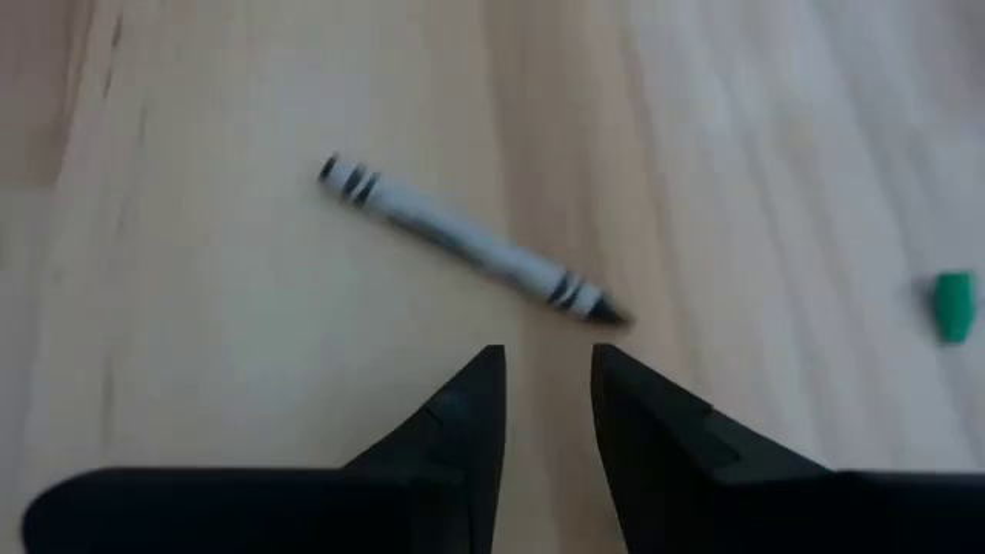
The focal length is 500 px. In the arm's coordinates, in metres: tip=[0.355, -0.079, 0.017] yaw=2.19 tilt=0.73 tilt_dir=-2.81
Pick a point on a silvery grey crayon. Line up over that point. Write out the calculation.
Silvery grey crayon: at (363, 190)
Going straight down, the gripper lands at: (518, 377)
Offset right in the picture ~ -0.043 m
Offset up in the picture ~ 0.047 m
Picture right, in the arm's axes = (cos(yaw), sin(yaw)) = (cos(2.19), sin(2.19)) = (-0.580, 0.814)
Picture up, in the arm's axes = (-sin(yaw), cos(yaw)) = (-0.814, -0.580)
Move = offset right * picture right + offset up * picture up = -0.043 * (-0.580, 0.814) + 0.047 * (-0.814, -0.580) = (-0.013, -0.062) m
Target = tip + move = (0.355, -0.079) + (-0.013, -0.062) = (0.342, -0.141) m
Distance to move = sqrt((-0.013)**2 + (-0.062)**2) = 0.063 m
Lined up to begin with (within 0.02 m)? 0.063 >= 0.02, so no
